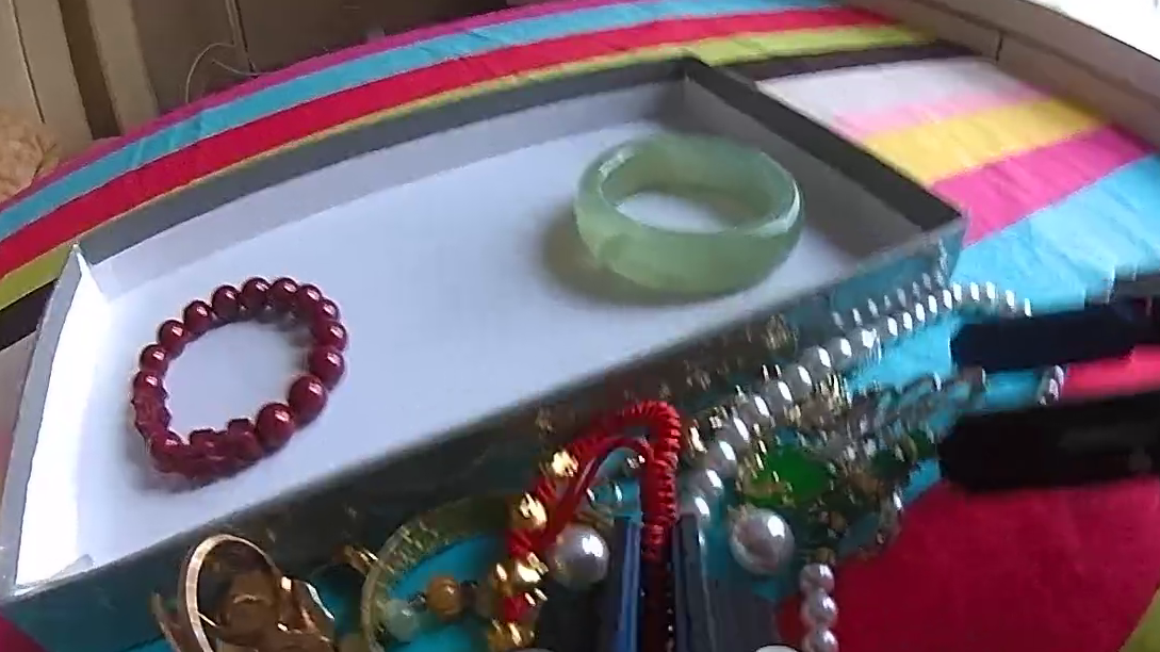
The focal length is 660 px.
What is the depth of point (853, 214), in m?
0.228
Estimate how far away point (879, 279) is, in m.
0.181
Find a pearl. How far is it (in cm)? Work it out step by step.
Pixel: (762, 543)
Opposite edges: (756, 575), (766, 509)
Span in the image = √((766 - 756)² + (575 - 509)²) = 67 px
True span ≈ 1.4 cm
Depth = focal length · true span / span in the image = 660 · 1.4 / 67 = 13.8 cm
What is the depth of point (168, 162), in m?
0.294
